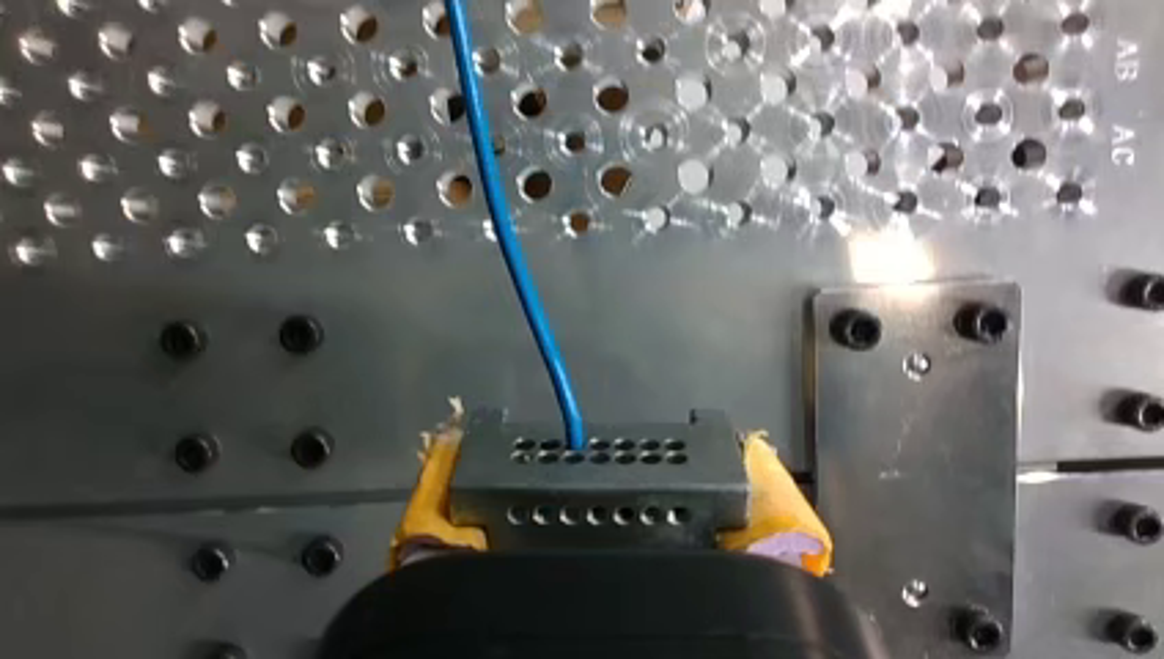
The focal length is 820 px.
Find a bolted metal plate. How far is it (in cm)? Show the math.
Pixel: (915, 405)
Opposite edges: (819, 469), (1014, 469)
Span in pixels = 1014 - 819 = 195 px
Actual span ≈ 4.8 cm
Depth = focal length × actual span / span in pixels = 820 × 4.8 / 195 = 20.2 cm
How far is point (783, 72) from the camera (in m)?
0.200
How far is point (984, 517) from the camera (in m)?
0.212
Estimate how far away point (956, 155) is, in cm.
20.2
